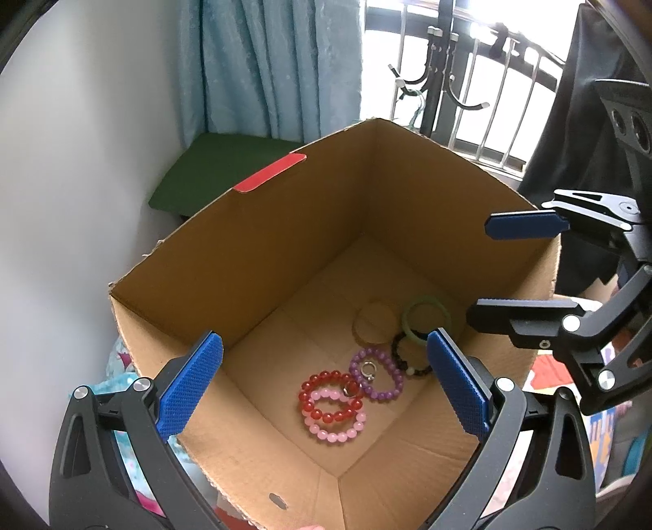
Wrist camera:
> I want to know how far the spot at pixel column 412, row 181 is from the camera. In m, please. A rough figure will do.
Its depth is about 0.27 m.
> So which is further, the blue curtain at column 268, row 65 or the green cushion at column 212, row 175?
The green cushion, I'd say.
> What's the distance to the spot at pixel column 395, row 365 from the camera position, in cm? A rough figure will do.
It's about 30 cm away.
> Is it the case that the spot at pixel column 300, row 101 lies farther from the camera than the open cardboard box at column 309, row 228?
Yes.
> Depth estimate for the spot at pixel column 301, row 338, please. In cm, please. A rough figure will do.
It's 32 cm away.
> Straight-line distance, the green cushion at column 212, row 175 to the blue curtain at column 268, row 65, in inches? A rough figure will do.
Somewhere around 14 in.
